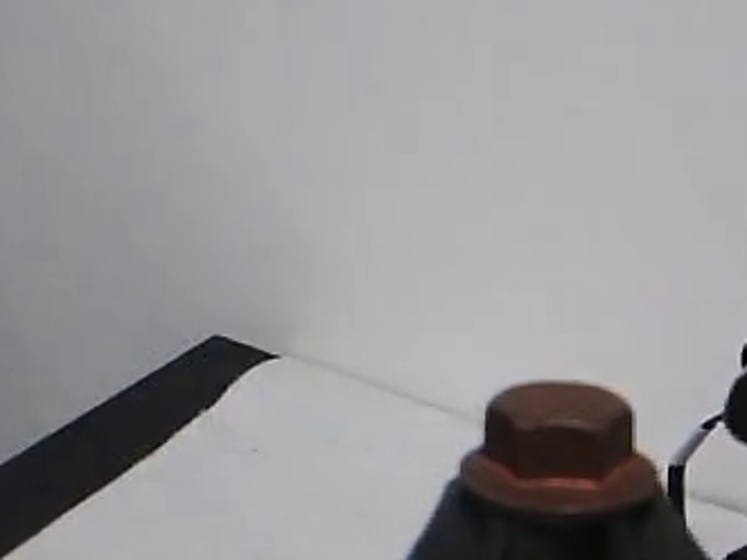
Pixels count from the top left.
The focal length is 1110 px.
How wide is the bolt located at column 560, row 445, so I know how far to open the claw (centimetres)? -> Probably around 1.5 centimetres.
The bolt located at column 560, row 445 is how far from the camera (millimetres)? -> I'd say 107 millimetres.
